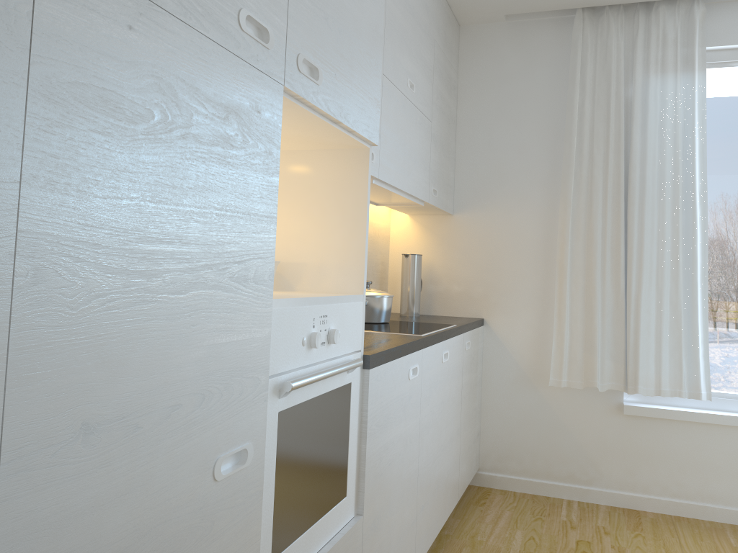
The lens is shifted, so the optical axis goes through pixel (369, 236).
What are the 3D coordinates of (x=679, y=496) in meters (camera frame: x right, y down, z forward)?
(1.61, 1.35, 3.30)

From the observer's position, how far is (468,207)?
3766 millimetres

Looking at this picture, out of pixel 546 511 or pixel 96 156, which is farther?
pixel 546 511

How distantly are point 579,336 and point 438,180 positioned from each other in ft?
3.72

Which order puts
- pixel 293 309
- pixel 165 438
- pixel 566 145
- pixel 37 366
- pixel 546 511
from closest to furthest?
pixel 37 366 → pixel 165 438 → pixel 293 309 → pixel 546 511 → pixel 566 145

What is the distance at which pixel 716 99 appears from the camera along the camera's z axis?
345cm

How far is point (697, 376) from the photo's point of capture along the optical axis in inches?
127

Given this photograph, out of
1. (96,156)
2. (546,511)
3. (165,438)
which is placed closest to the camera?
(96,156)

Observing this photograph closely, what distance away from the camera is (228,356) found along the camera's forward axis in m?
1.11

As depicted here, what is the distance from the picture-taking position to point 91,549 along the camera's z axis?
2.65ft

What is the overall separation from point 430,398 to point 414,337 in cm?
29

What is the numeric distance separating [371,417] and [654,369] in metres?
2.05

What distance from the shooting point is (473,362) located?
11.1 ft

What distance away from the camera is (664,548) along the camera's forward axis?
288 cm

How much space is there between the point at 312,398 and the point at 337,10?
93cm

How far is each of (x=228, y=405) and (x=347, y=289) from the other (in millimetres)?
752

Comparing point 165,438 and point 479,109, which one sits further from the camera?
point 479,109

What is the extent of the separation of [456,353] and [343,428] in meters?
1.37

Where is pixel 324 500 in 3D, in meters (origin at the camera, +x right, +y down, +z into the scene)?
(-0.11, 0.65, 1.57)

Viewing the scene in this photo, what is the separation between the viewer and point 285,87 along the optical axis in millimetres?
1293

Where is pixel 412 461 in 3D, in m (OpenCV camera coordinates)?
(0.16, 0.80, 2.27)

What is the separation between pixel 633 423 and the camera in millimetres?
3394

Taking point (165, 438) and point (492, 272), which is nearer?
point (165, 438)
